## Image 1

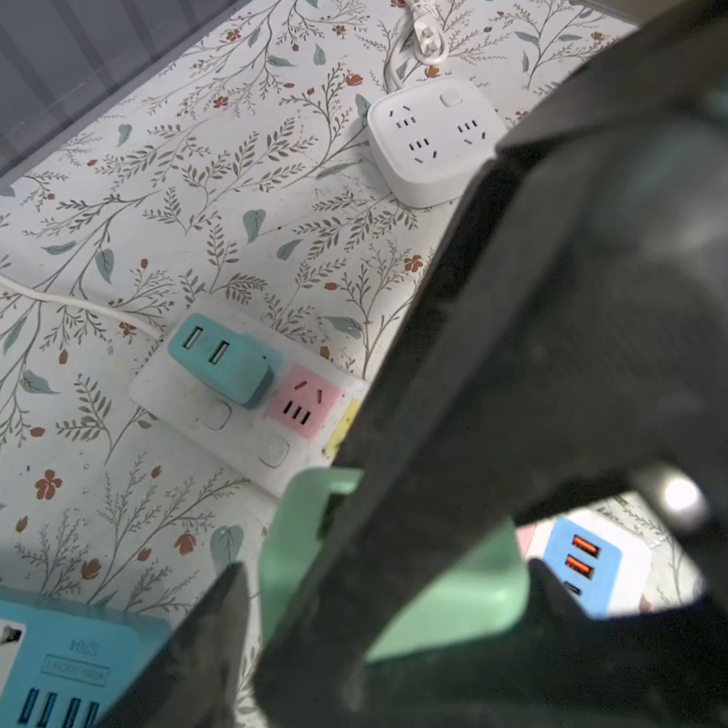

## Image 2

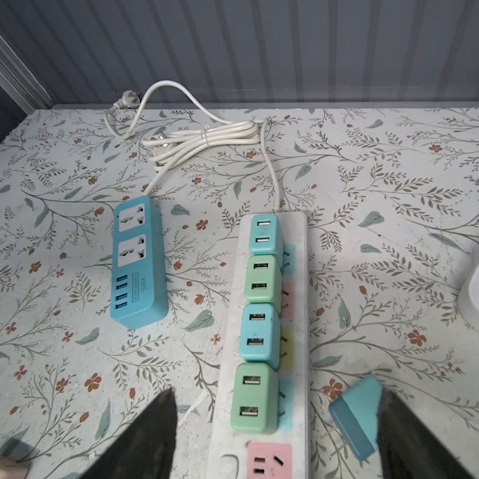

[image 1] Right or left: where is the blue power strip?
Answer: Right.
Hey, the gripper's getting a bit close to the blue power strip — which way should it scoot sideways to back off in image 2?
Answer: Right.
